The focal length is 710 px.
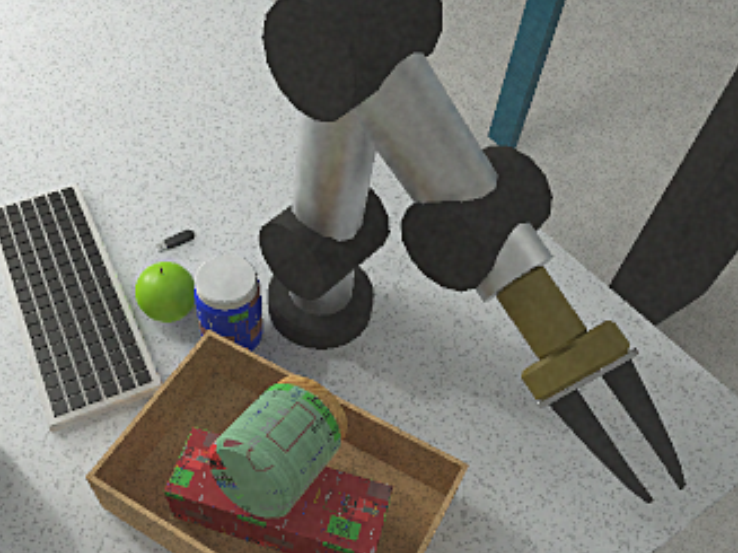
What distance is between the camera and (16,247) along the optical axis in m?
0.87

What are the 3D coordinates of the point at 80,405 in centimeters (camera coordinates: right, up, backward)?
(-31.2, -13.8, -73.2)

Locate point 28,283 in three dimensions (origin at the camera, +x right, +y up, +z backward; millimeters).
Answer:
(-416, -7, -836)

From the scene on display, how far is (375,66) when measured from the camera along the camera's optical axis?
549 mm

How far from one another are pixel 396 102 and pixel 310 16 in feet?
0.31

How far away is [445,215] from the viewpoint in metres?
0.64

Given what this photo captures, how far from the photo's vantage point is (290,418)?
1.986 feet

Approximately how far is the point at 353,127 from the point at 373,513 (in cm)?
33.9

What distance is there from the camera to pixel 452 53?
9.187ft

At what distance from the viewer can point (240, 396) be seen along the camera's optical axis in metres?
0.78

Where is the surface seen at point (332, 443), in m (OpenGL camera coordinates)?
(-0.032, -0.150, -0.630)

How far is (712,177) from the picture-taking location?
1.42m

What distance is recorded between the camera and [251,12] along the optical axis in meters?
1.27

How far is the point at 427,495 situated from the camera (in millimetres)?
721

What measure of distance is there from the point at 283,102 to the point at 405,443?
62.5cm
